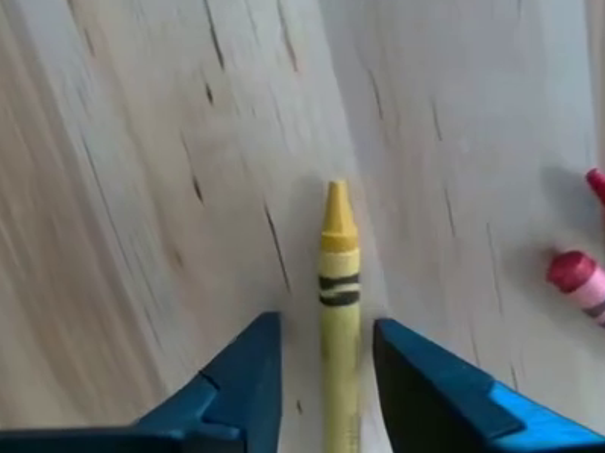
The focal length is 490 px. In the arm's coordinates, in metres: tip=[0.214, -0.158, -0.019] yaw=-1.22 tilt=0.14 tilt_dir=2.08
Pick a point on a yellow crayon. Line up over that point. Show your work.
Yellow crayon: pixel (335, 344)
Spot straight below the gripper: (343, 337)
Error right in the picture ≈ -0.001 m
Error up in the picture ≈ 0.004 m
Picture right, in the arm's axes = (cos(yaw), sin(yaw)) = (cos(-1.22), sin(-1.22)) = (0.344, -0.939)
Picture up, in the arm's axes = (-sin(yaw), cos(yaw)) = (0.939, 0.344)
Move = error right × picture right + error up × picture up = -0.001 × (0.344, -0.939) + 0.004 × (0.939, 0.344) = (0.003, 0.002) m
Goal = tip + move = (0.214, -0.158) + (0.003, 0.002) = (0.217, -0.156) m
Distance to move = √(0.003² + 0.002²) = 0.004 m
Already lined up (within 0.02 m)? 0.004 < 0.02, so yes
